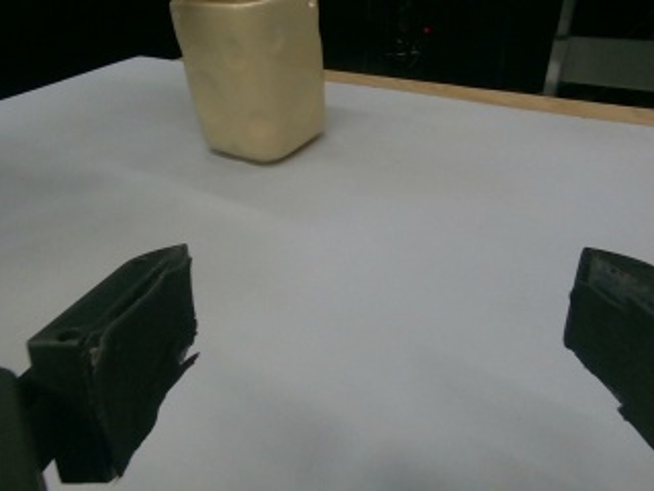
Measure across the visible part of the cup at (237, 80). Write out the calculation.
True size ~ 9.9 cm
Edge pixels: (188, 83), (323, 76)
Apparent size = sqrt((323 - 188)**2 + (83 - 76)**2) = 135 px
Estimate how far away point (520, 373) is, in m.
0.177
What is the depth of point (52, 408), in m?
0.063
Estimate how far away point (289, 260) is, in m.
0.244
